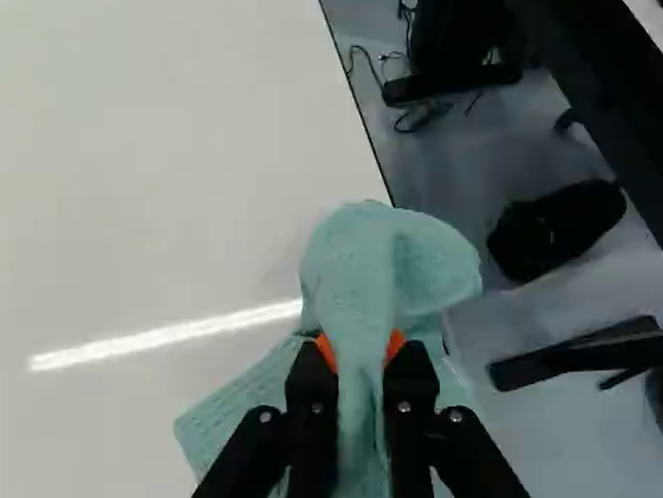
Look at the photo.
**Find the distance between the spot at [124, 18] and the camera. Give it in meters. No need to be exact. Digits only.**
0.38

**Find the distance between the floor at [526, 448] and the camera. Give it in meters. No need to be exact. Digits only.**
0.86

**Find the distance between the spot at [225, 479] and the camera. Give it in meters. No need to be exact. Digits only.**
0.10

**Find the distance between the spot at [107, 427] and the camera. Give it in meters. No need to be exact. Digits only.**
0.23

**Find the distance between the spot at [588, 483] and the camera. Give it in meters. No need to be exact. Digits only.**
0.82

